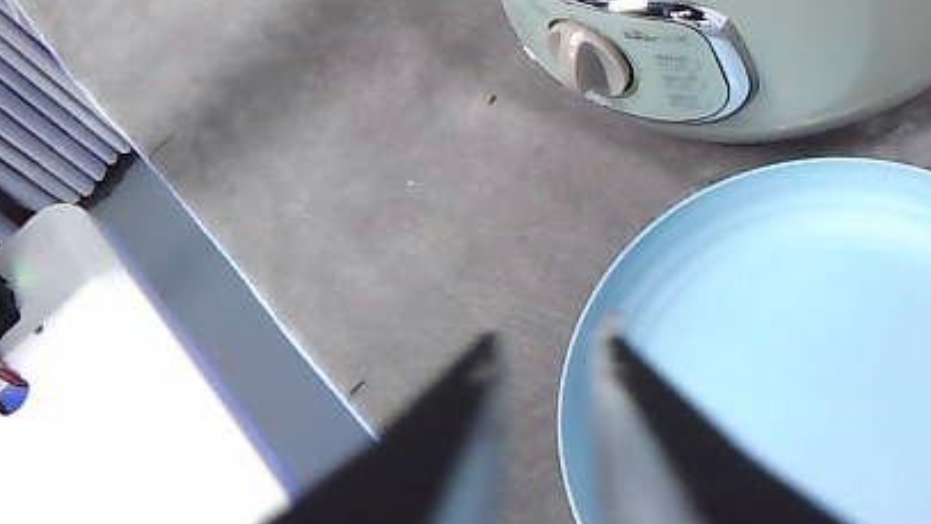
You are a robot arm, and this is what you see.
Operator: how much do we shift the wrist sideways to center the fingers on the round knob near column 591, row 65
Robot: 0.7 inches right
Operator: From the tips of the fingers, how far forward along the approach axis is the plate near column 870, row 323?
Robot: 9.1 inches
Operator: how far is the round knob near column 591, row 65 in front of gripper along the direction its pointing
Robot: 11.0 inches
